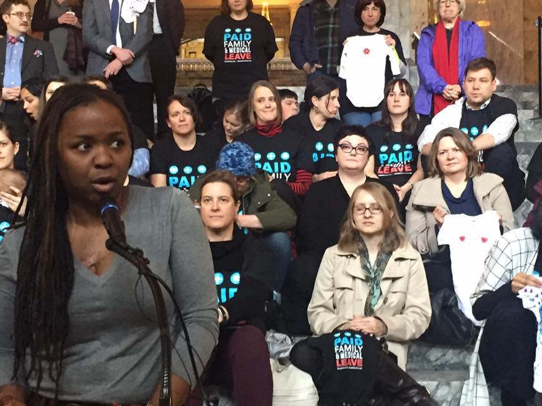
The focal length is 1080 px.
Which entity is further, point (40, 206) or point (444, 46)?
point (444, 46)

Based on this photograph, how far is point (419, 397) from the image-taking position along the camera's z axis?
15.6 ft

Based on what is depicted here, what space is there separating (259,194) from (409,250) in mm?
953

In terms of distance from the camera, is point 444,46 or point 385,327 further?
point 444,46

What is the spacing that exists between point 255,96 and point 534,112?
10.5 feet

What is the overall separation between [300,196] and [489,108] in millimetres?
1467

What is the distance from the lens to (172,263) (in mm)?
2306

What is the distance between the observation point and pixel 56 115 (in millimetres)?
2249

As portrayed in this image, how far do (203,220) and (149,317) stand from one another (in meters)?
2.66

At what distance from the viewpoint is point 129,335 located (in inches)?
88.5

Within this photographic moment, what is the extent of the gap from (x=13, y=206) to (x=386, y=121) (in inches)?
99.0

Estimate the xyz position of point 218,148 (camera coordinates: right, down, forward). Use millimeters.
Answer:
(-327, -342, 6784)

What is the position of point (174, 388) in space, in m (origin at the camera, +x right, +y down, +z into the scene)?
(-0.20, 0.38, 2.22)

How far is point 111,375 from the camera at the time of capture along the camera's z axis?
2.24 m

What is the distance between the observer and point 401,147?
268 inches

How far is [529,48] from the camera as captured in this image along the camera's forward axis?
12024mm

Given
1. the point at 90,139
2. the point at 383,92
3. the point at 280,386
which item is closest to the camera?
the point at 90,139

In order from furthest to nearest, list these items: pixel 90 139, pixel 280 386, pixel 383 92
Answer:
pixel 383 92
pixel 280 386
pixel 90 139

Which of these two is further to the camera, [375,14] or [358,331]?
[375,14]

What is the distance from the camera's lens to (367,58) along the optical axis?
763cm

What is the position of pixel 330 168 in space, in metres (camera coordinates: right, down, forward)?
(0.36, -0.21, 6.63)

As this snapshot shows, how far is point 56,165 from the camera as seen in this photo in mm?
2259

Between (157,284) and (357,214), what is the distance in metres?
3.33
